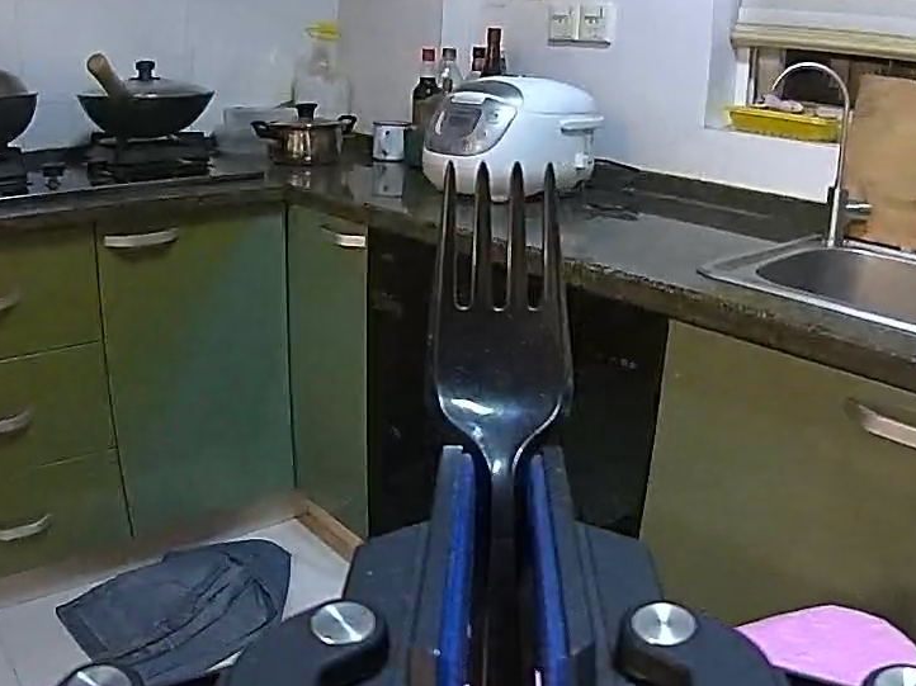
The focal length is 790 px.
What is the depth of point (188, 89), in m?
1.499
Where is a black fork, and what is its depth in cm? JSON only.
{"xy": [500, 358], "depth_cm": 14.2}
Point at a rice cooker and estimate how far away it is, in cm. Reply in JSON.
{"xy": [500, 123], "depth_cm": 129.3}
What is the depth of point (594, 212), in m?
1.311
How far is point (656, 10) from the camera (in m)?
1.478
